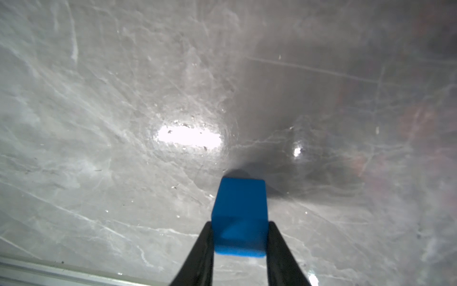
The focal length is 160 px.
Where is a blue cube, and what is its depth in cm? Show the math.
Position in the image: (240, 211)
Edge pixels: (211, 215), (267, 219)
Apparent size = sqrt((267 - 211)**2 + (219 - 215)**2) = 56 px
True size ~ 2.9 cm
Depth = focal length * true size / apparent size = 160 * 2.9 / 56 = 8.3 cm
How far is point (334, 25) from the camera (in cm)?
7.1
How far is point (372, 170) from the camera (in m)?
0.095
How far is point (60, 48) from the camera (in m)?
0.088
